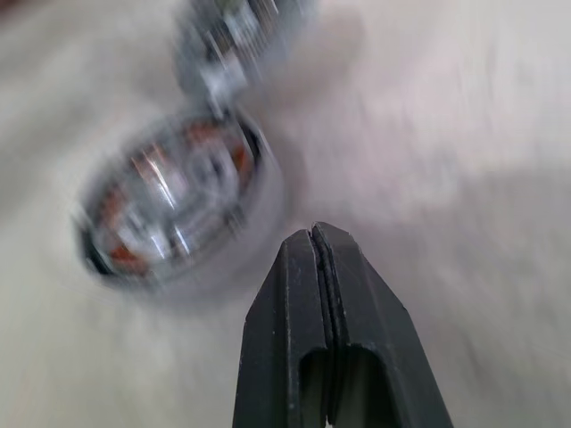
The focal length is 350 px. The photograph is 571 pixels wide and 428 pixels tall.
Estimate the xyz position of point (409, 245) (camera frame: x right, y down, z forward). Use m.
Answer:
(0.046, 0.012, 0.128)

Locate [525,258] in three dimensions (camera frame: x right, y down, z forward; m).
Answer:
(0.078, 0.014, 0.112)

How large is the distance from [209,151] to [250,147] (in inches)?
0.71

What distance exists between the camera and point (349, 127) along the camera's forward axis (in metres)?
0.168

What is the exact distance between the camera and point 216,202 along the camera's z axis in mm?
139

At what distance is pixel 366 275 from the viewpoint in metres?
0.071

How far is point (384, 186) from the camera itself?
144 mm

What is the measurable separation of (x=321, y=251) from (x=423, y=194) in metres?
0.075

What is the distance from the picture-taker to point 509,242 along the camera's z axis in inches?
4.57

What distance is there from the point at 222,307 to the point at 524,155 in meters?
0.129

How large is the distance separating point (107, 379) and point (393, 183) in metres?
0.142

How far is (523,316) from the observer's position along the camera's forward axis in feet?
0.341

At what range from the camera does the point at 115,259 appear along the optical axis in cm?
14.5

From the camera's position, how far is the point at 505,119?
14.1cm

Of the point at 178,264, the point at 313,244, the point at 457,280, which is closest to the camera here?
the point at 313,244

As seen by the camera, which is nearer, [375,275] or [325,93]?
[375,275]

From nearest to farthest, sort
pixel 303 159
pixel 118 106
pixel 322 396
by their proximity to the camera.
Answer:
pixel 322 396 → pixel 303 159 → pixel 118 106

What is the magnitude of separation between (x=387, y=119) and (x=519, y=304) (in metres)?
0.094

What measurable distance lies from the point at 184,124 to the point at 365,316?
0.136m

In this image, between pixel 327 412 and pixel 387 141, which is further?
pixel 387 141

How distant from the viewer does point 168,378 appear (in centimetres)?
13.3

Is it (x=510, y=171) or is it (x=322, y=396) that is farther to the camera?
(x=510, y=171)

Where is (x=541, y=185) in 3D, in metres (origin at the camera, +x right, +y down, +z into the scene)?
(0.091, -0.010, 0.122)
